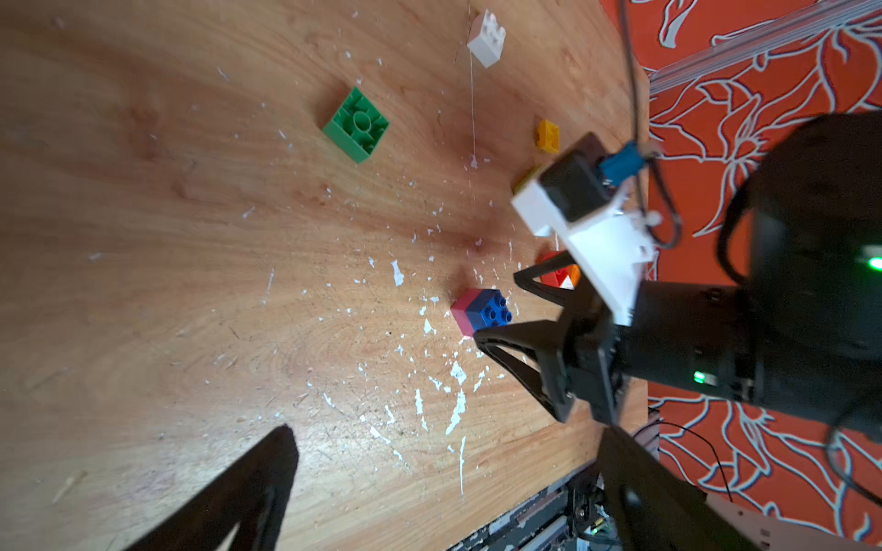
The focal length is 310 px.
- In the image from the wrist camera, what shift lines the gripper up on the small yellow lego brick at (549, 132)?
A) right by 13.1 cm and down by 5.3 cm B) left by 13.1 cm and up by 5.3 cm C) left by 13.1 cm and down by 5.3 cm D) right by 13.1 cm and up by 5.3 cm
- D
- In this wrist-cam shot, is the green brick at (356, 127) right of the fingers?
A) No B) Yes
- A
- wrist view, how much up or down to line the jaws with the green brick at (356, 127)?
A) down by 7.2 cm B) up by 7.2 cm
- B
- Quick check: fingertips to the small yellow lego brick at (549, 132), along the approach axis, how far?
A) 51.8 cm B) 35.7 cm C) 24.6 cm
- B
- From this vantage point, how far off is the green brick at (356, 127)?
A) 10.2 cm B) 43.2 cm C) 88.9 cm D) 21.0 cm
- D
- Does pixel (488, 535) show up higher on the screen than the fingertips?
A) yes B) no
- B
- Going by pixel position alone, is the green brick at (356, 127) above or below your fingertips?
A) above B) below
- A
